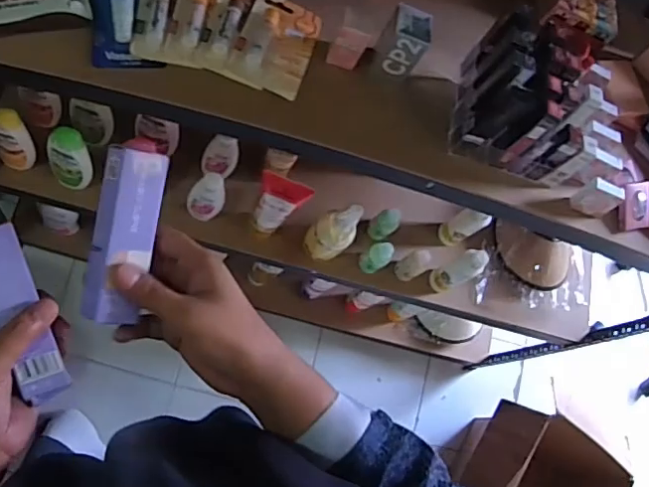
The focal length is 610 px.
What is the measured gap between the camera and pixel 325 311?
55.52 inches

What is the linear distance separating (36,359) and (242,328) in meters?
0.130

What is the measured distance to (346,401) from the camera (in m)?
0.399

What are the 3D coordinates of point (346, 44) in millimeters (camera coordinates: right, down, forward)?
(29, -191, 582)

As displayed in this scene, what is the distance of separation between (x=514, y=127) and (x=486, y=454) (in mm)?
872

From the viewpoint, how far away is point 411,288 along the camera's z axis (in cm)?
108.0

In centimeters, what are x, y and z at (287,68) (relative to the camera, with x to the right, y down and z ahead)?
(-3.2, -17.4, 60.1)

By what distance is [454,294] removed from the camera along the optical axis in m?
1.088

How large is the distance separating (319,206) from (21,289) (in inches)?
26.21

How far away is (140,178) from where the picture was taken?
1.180 ft

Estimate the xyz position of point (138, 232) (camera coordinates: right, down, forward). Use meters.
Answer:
(-0.115, -0.007, 0.368)

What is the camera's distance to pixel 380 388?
1.473m

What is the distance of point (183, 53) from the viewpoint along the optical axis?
1.863 ft

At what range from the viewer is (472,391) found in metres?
1.530

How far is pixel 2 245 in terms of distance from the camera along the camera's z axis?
0.338 metres

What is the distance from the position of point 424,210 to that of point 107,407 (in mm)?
780
